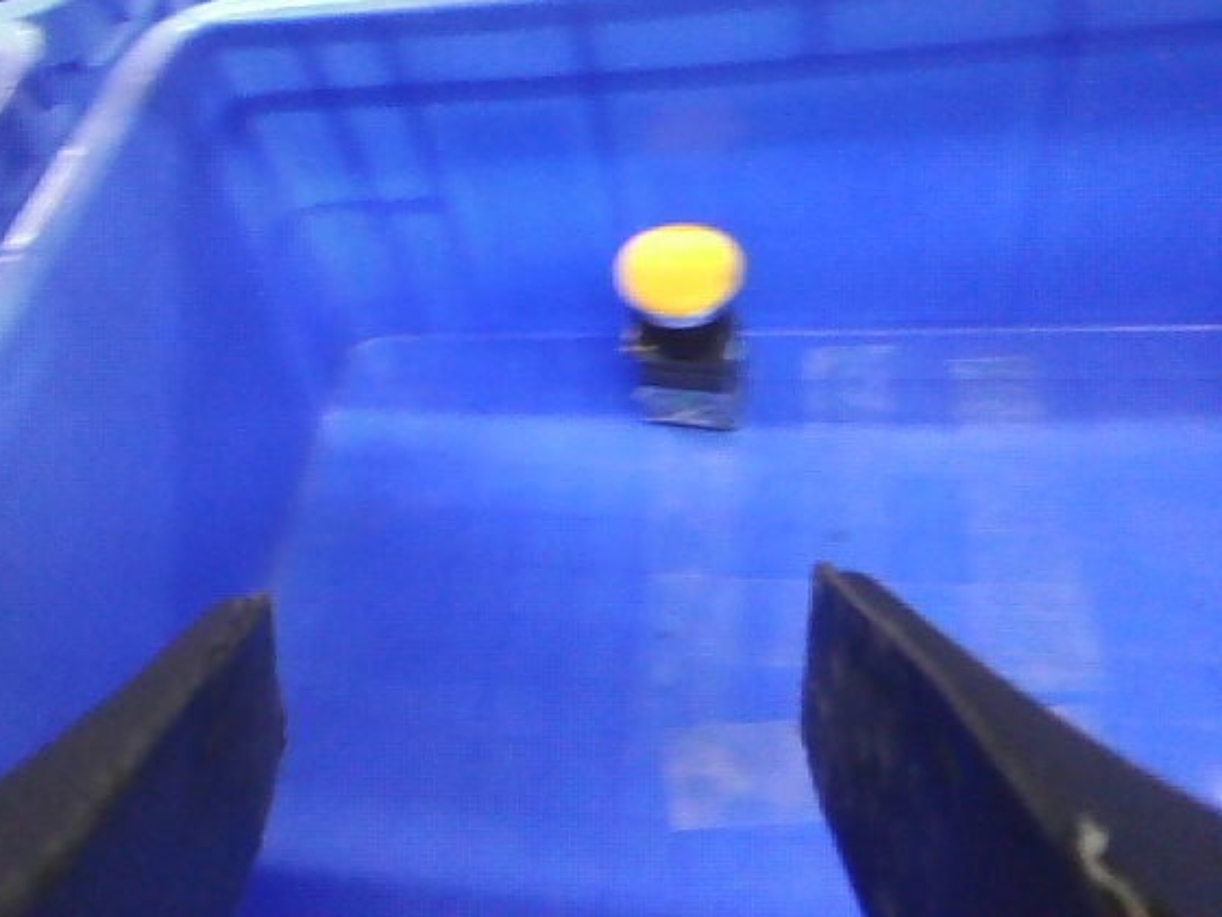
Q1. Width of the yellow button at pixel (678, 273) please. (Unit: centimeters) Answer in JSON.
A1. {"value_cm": 4.1}

